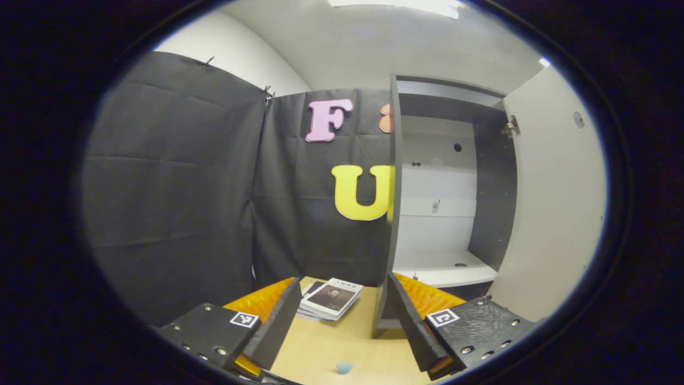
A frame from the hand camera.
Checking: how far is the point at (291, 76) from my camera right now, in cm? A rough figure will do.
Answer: 193 cm, roughly.
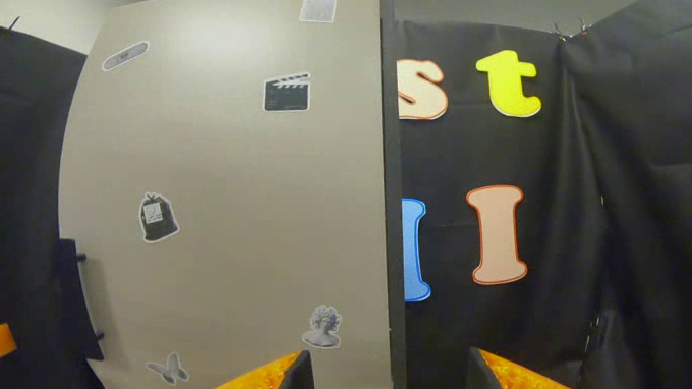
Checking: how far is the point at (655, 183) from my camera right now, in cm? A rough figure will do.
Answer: 48 cm, roughly.
